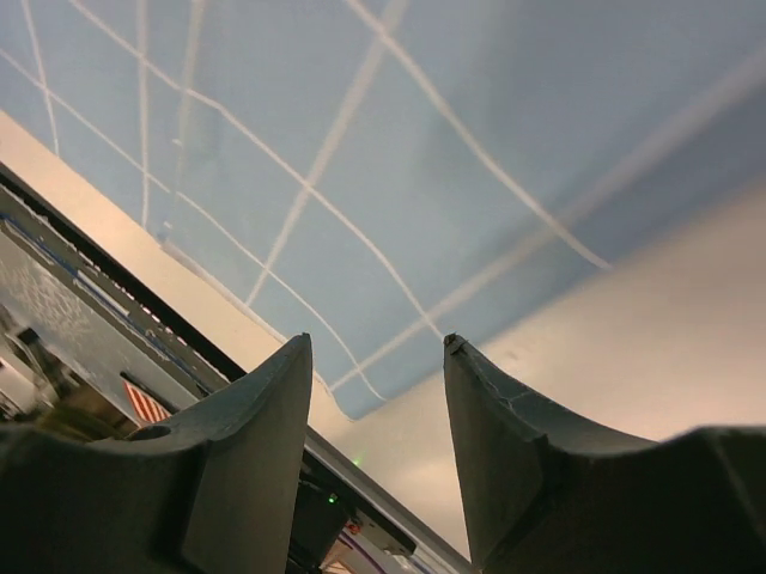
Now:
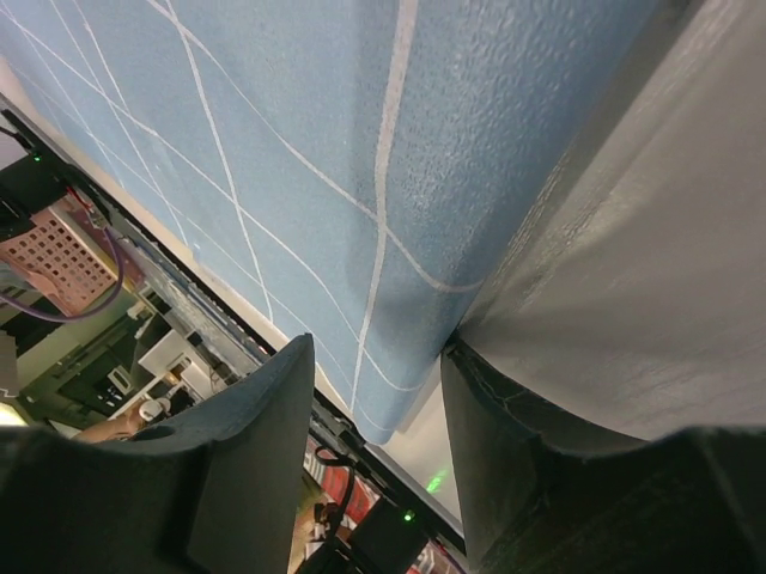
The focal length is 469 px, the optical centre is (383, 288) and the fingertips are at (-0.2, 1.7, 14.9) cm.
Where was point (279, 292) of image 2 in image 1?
[289, 271]
